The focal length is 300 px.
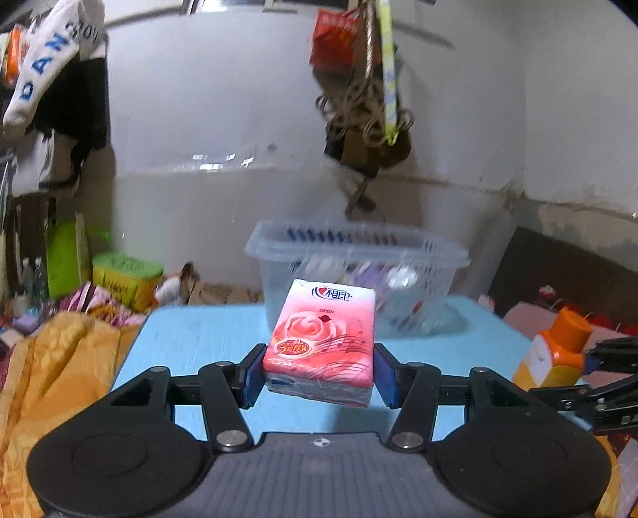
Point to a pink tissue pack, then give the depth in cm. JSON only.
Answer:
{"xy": [323, 339], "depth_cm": 13.9}

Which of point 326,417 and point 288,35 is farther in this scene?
point 288,35

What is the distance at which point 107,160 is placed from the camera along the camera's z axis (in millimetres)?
853

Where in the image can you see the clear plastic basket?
(355, 275)

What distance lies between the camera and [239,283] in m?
1.111

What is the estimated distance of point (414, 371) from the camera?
104 mm

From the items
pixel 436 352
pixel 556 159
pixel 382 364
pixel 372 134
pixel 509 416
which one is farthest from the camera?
pixel 556 159

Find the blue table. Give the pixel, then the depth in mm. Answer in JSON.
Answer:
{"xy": [191, 339], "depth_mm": 350}

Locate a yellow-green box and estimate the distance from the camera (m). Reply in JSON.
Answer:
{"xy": [124, 279], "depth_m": 0.859}

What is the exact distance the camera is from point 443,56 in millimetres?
908

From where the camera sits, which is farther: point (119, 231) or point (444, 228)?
point (444, 228)

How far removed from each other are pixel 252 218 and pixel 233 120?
14.52 inches

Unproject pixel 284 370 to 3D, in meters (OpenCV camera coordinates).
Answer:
(-0.015, 0.039, 0.127)

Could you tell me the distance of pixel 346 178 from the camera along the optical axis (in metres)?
1.049

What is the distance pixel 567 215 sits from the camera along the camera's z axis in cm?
89.7

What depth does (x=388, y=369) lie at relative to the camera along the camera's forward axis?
113 millimetres

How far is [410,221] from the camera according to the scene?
1.144m

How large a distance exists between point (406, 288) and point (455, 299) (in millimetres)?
247

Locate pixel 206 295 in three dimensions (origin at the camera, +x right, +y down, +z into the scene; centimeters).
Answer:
(-41.7, 4.8, 105.2)

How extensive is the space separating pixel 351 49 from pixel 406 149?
37.9cm

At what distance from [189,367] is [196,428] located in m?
0.092
